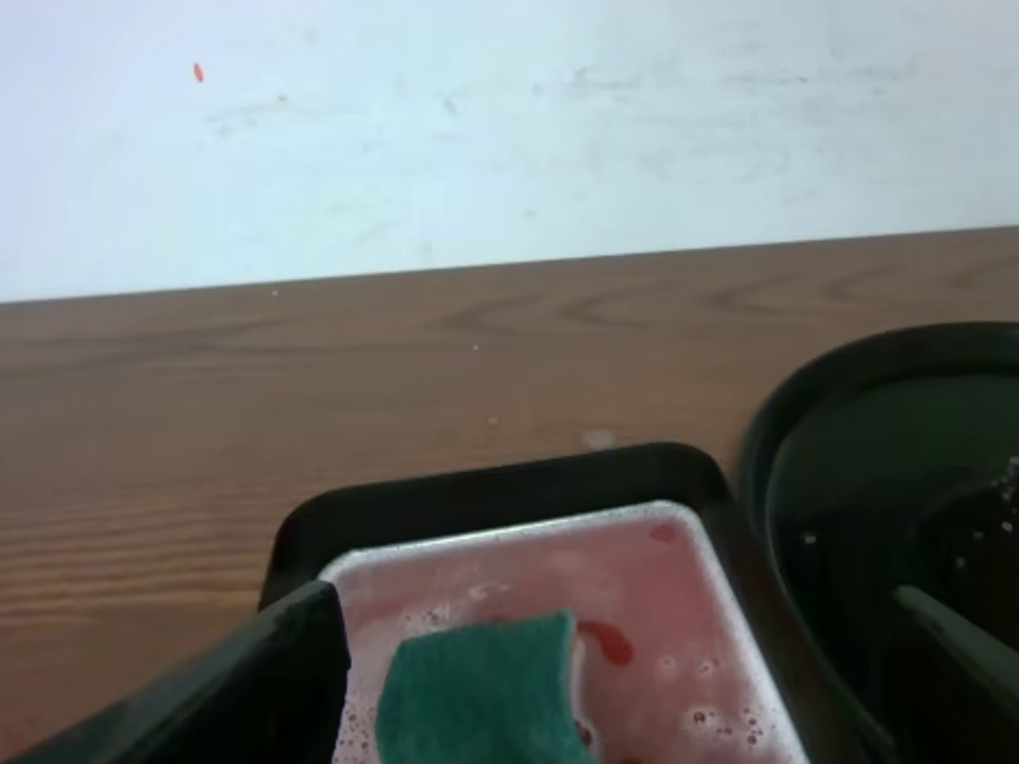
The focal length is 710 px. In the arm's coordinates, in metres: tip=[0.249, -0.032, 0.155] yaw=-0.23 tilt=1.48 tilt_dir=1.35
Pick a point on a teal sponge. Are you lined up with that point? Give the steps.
Teal sponge: at (481, 688)
Spot straight below the gripper: below the picture
Gap right in the picture ≈ -0.045 m
Gap up in the picture ≈ 0.082 m
Picture right, in the arm's axes = (cos(yaw), sin(yaw)) = (cos(-0.23), sin(-0.23)) = (0.974, -0.228)
Picture up, in the arm's axes = (-sin(yaw), cos(yaw)) = (0.228, 0.974)
Move = gap right × picture right + gap up × picture up = -0.045 × (0.974, -0.228) + 0.082 × (0.228, 0.974) = (-0.025, 0.090) m
Target = tip + move = (0.249, -0.032) + (-0.025, 0.090) = (0.224, 0.058) m
Distance to move = √((-0.025)² + 0.090²) = 0.093 m
Lined up (within 0.02 m)? 0.093 ≥ 0.02, so no
